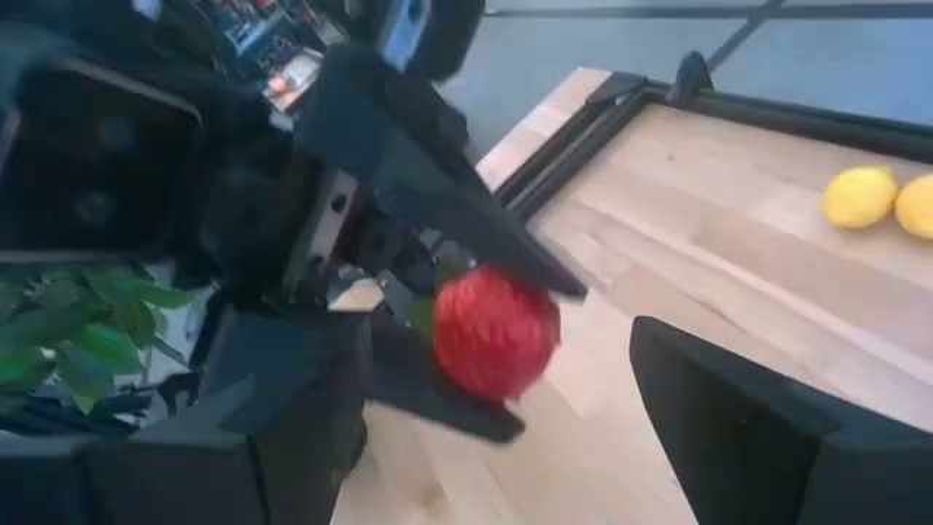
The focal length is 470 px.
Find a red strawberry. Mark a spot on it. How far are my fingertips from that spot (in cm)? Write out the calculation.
Where the fingertips would meet: pixel (511, 342), depth ~ 10.9 cm
Red strawberry: pixel (497, 315), depth ~ 10.2 cm
Forward = object depth - fingertip depth = 10.2 - 10.9 = -0.7 cm
Right of the fingertips ~ -0.4 cm
Down from the fingertips ~ -0.7 cm
Total distance = sqrt(forward**2 + right**2 + down**2) = sqrt((-0.7)**2 + (-0.4)**2 + (-0.7)**2) = 1.1 cm
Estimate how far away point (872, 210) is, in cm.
34.9
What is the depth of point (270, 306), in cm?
14.1
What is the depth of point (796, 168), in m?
0.436
